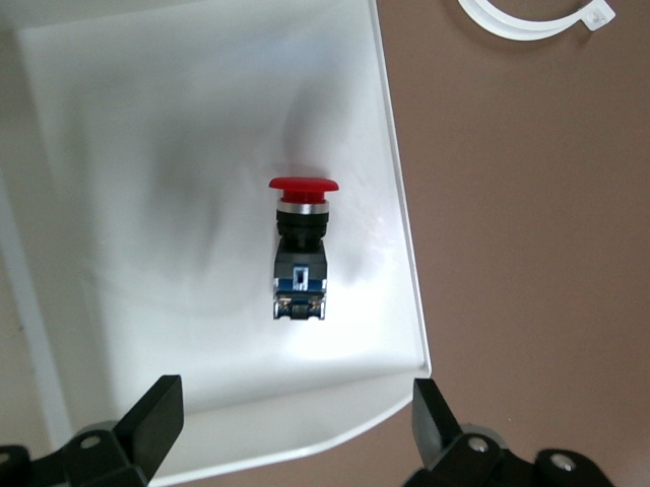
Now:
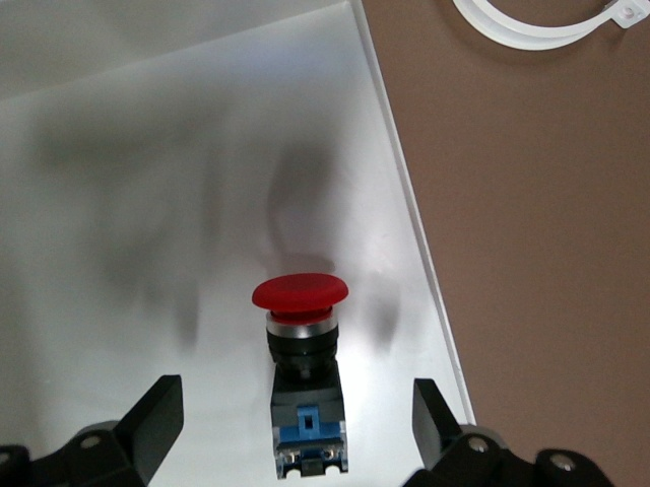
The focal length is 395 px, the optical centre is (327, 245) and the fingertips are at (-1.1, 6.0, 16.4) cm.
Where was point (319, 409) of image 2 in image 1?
[309, 269]
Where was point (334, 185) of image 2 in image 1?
[335, 114]
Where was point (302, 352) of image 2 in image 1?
[301, 225]
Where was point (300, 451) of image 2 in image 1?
[291, 299]
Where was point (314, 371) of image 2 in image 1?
[308, 242]
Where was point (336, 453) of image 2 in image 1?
[317, 304]
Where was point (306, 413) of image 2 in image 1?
[299, 270]
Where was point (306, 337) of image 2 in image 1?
[305, 214]
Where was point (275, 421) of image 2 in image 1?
[276, 273]
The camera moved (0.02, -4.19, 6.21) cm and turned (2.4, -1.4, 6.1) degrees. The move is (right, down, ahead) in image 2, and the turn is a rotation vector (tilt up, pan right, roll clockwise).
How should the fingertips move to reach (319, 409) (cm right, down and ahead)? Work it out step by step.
Same point in image 1: (309, 269)
Lens distortion: small
Without the rotation = (309, 269) rotated by (-2.4, 1.4, -6.1) degrees = (322, 287)
Shift in y = 287 - 409 = -122 px
Pixels from centre = 287 - 245 = 42 px
Depth = (focal length × move down - pixels from centre × move ahead) / shift = (395 × (-4.19) - 42 × 6.21) / (-122) = (-1655.05 - 260.82) / (-122) = -1915.87 / (-122) = 15.7 cm
Right of the camera = (x - centre x) × depth / focal length = (319 - 327) × 15.7 / 395 = -0.3 cm
Down from the camera = (y - centre y) × depth / focal length = (409 - 245) × 15.7 / 395 = 6.5 cm
Offset = (right, down, depth) - fingertips = (-0.3, 6.5, 15.7) - (-1.1, 6.0, 16.4) = (0.8, 0.5, -0.7) cm
Is that point where the fingertips would close? yes
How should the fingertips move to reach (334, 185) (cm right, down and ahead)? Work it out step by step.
Same point in image 1: (335, 114)
Lens distortion: small
Without the rotation = (335, 114) rotated by (-2.4, 1.4, -6.1) degrees = (332, 131)
Shift in y = 131 - 185 = -54 px
Pixels from centre = 131 - 245 = -114 px
Depth = (focal length × move down - pixels from centre × move ahead) / shift = (395 × (-4.19) - (-114) × 6.21) / (-54) = (-1655.05 - (-707.94)) / (-54) = -947.11 / (-54) = 17.5 cm
Right of the camera = (x - centre x) × depth / focal length = (334 - 327) × 17.5 / 395 = 0.3 cm
Down from the camera = (y - centre y) × depth / focal length = (185 - 245) × 17.5 / 395 = -2.7 cm
Offset = (right, down, depth) - fingertips = (0.3, -2.7, 17.5) - (-1.1, 6.0, 16.4) = (1.4, -8.7, 1.1) cm
Is that point where the fingertips would close? no
